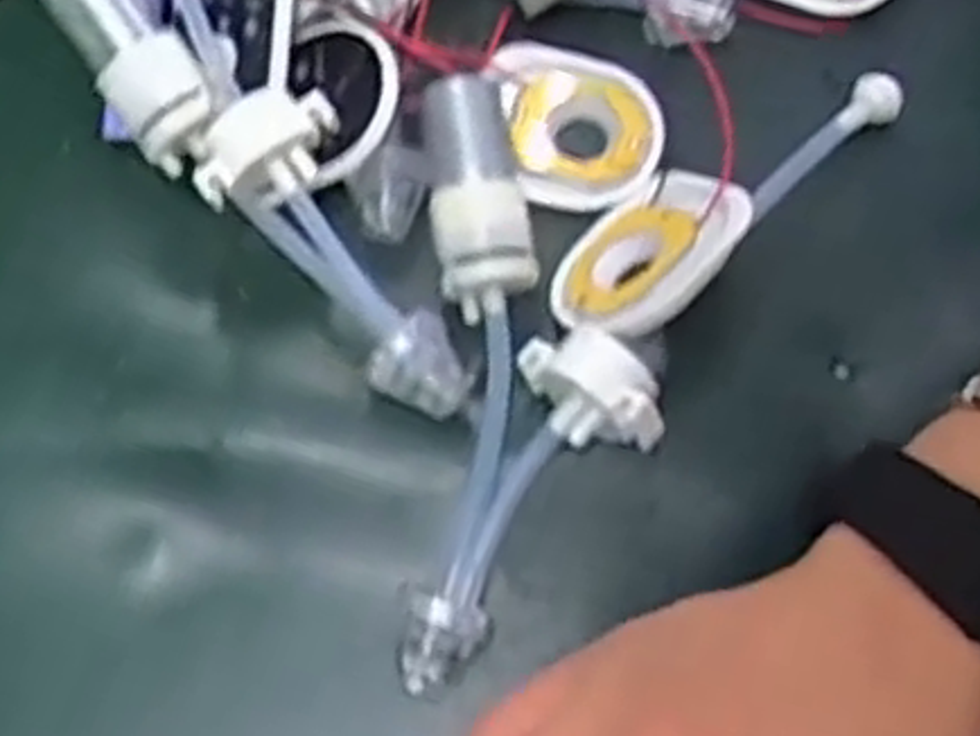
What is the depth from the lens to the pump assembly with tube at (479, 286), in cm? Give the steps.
Edges: (479, 72), (456, 668)
Actual size across the line of sight ≈ 15.9 cm
Size in pixels = √((479 − 456)² + (668 − 72)²) = 596 px
Focal length ≈ 1390 px
Distance = focal length × actual size ÷ size in pixels = 1390 × 15.9 ÷ 596 = 37.1 cm
